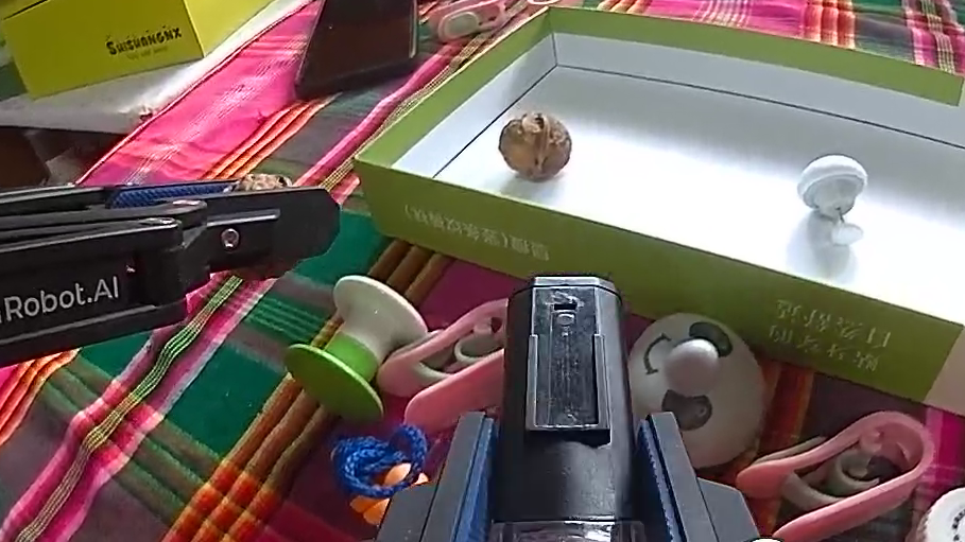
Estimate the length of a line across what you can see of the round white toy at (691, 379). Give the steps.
Physical size ≈ 4.1 cm
Edge pixels: (640, 337), (758, 434)
Size in pixels = √((758 − 640)² + (434 − 337)²) = 153 px
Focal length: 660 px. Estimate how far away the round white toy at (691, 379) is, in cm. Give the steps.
Distance = focal length × physical size ÷ size in pixels = 660 × 4.1 ÷ 153 = 17.7 cm
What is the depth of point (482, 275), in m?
0.229
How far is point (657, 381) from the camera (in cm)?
16.3
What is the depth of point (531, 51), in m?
0.309
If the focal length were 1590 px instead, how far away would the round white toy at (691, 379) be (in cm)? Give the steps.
Distance = focal length × physical size ÷ size in pixels = 1590 × 4.1 ÷ 153 = 42.6 cm
